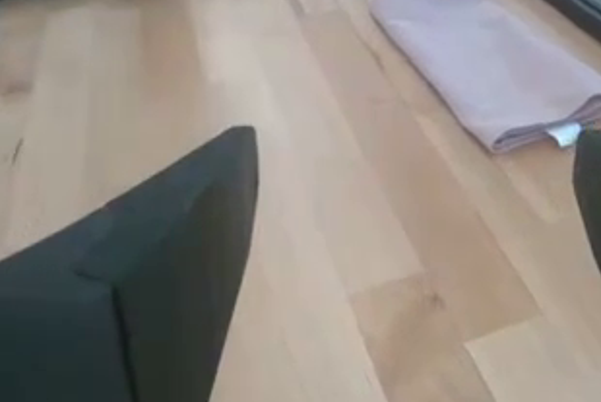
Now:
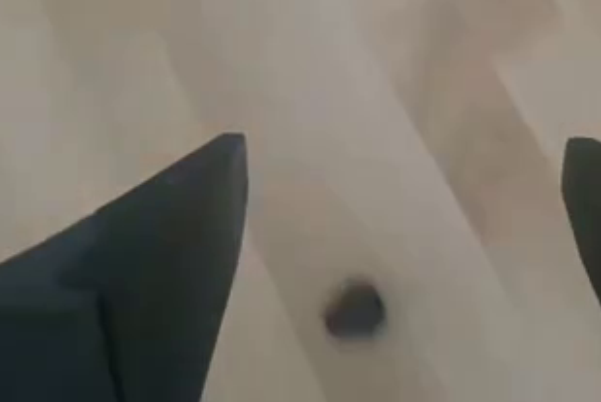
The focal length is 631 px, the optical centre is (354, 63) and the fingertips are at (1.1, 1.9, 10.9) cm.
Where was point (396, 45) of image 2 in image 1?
[378, 318]
